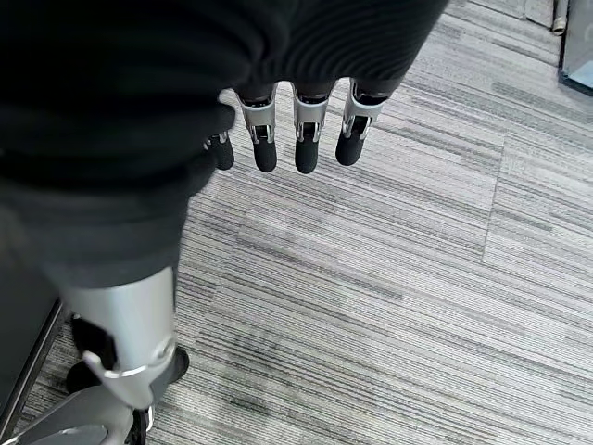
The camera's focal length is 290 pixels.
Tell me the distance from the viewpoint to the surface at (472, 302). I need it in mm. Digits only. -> 544
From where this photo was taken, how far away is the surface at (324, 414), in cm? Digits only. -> 50.3
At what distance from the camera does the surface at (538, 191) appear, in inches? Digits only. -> 23.2
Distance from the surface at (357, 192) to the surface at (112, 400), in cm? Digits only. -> 50.6
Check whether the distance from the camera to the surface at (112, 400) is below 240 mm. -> nope
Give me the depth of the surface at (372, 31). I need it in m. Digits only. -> 0.066
